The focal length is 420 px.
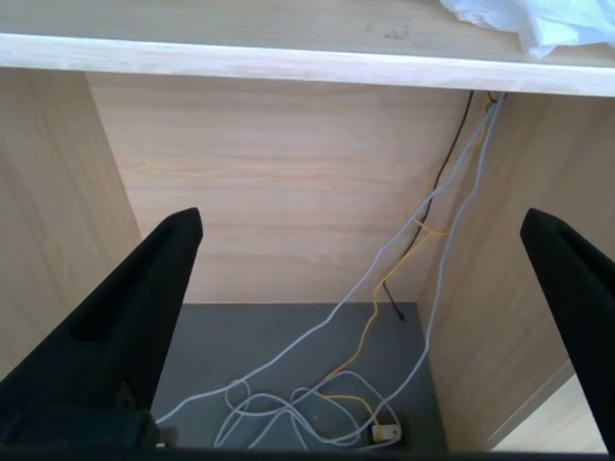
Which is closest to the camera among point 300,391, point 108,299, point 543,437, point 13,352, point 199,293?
point 108,299

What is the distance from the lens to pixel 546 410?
0.60 m

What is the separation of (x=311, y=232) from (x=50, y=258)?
20.14 inches

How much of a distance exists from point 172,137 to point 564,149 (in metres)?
0.63

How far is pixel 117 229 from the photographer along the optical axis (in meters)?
0.82

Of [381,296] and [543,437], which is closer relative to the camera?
[543,437]

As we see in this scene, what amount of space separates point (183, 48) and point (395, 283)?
90.5 centimetres

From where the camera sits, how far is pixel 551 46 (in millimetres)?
243

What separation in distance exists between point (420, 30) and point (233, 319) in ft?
3.10

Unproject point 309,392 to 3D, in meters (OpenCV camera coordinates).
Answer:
(0.005, 0.384, 0.991)

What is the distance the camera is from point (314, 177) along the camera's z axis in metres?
0.84

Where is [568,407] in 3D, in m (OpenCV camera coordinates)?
(0.385, 0.263, 0.595)

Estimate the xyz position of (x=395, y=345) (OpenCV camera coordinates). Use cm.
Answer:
(22.4, 29.5, 106.4)

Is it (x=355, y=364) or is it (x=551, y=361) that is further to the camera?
(x=355, y=364)

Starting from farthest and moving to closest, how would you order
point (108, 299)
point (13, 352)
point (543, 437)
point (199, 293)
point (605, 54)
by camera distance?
point (199, 293)
point (543, 437)
point (13, 352)
point (605, 54)
point (108, 299)

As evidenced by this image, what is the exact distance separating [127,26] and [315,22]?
4.53 inches

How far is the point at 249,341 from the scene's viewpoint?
1.06m

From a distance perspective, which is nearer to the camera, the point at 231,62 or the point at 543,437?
the point at 231,62

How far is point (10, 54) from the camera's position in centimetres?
27.1

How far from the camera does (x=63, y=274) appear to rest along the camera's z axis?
24.92 inches

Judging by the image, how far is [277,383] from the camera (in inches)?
39.60

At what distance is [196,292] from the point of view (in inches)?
43.35

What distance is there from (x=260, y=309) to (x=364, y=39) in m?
0.93
